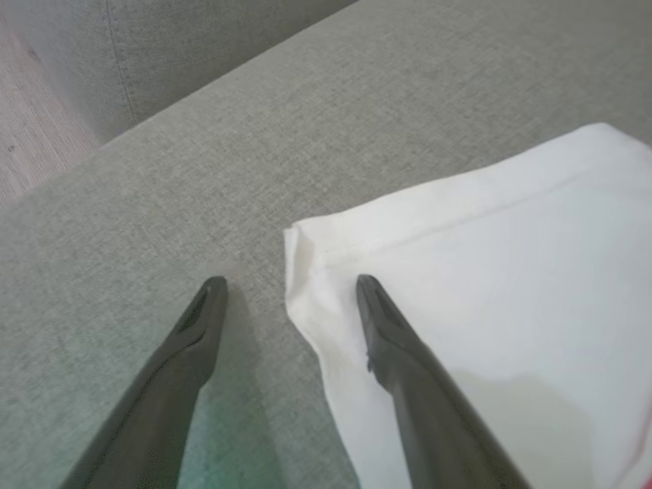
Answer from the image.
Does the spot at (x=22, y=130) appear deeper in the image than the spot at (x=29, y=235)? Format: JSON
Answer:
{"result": true}
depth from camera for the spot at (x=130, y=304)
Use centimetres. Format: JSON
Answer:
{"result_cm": 10.0}
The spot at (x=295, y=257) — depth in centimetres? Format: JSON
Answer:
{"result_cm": 10.9}
